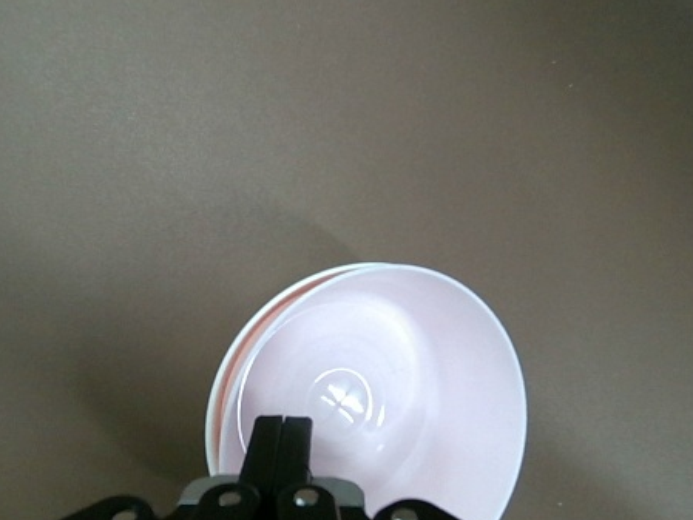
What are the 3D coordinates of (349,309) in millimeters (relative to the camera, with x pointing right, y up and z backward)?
(1, -20, -250)

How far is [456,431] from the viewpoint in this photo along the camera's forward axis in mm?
249

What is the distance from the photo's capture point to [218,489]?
0.397 feet

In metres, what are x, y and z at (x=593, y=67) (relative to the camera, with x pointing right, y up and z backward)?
(0.120, 0.094, -0.290)

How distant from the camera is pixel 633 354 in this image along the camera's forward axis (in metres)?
0.302

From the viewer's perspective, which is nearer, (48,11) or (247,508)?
(247,508)

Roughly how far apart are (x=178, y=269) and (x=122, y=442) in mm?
73

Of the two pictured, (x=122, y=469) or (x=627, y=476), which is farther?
(x=627, y=476)

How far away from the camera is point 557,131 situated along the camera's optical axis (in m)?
0.286

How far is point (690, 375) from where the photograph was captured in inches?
12.26

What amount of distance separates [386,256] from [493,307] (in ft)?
0.188

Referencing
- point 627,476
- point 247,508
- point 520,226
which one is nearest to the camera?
point 247,508

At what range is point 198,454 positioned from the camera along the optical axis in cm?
24.9

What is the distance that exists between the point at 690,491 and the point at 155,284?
28.2 cm

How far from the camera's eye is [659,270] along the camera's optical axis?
11.97 inches

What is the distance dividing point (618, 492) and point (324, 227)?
0.196 metres

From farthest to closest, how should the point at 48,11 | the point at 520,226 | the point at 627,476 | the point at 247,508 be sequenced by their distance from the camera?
the point at 627,476 > the point at 520,226 > the point at 48,11 > the point at 247,508

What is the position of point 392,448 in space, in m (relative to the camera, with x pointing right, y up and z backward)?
(0.019, -0.079, -0.258)

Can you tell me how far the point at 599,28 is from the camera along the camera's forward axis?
0.951 feet

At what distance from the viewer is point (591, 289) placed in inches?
11.60

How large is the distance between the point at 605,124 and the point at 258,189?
17.3 cm

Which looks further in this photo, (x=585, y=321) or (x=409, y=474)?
(x=585, y=321)

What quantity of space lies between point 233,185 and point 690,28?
24.5cm
